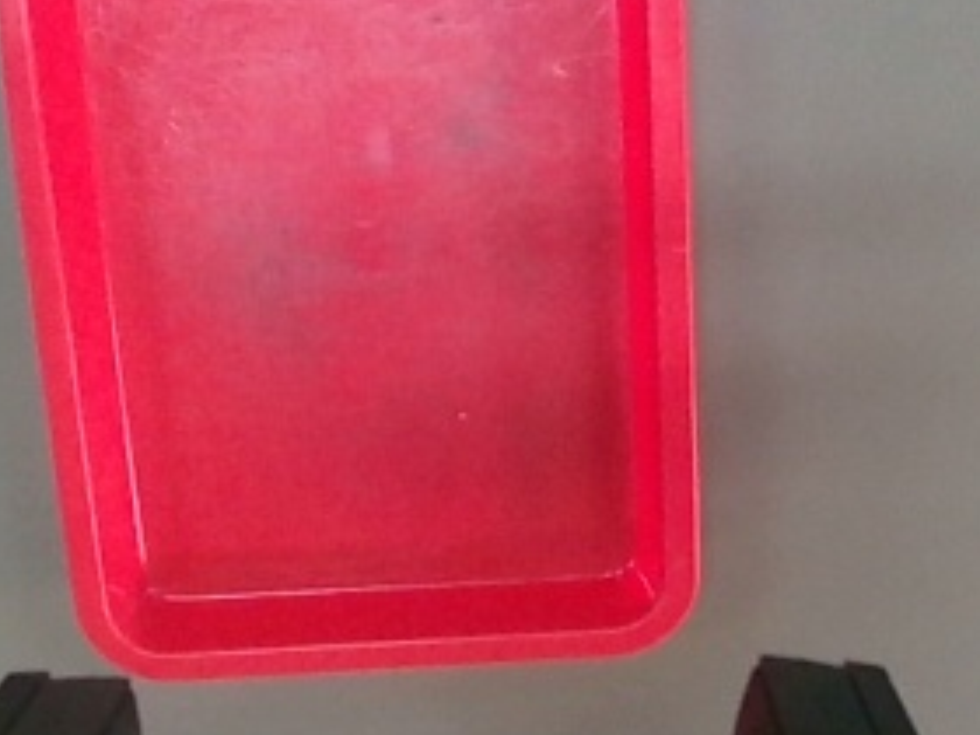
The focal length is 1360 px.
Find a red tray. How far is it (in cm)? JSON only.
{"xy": [351, 120], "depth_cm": 55.5}
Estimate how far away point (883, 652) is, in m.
0.610
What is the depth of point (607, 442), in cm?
58.6
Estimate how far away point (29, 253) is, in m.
0.539
